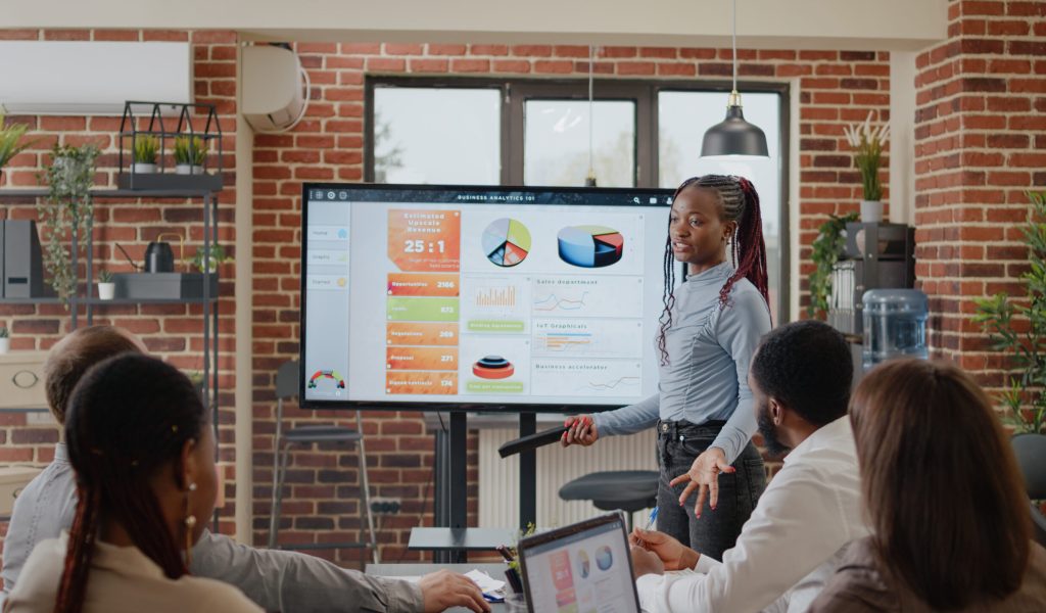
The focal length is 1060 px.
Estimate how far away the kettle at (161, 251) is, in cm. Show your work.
Edges: (161, 233), (161, 273)
Real span ≈ 15.7 cm
Apparent span = 273 - 233 = 40 px
Distance from the camera = focal length * real span / apparent span = 1060 * 15.7 / 40 = 416.1 cm
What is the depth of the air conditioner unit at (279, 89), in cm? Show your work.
Edges: (274, 44), (274, 133)
Real span ≈ 38.2 cm
Apparent span = 133 - 44 = 89 px
Distance from the camera = focal length * real span / apparent span = 1060 * 38.2 / 89 = 455.0 cm
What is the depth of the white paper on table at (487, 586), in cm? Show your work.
Edges: (464, 573), (505, 593)
Real span ≈ 9.0 cm
Apparent span = sqrt((505 - 464)^2 + (593 - 573)^2) = 46 px
Distance from the camera = focal length * real span / apparent span = 1060 * 9.0 / 46 = 207.4 cm
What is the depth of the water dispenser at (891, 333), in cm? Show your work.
Edges: (871, 289), (871, 367)
Real span ≈ 33.5 cm
Apparent span = 367 - 289 = 78 px
Distance from the camera = focal length * real span / apparent span = 1060 * 33.5 / 78 = 455.3 cm
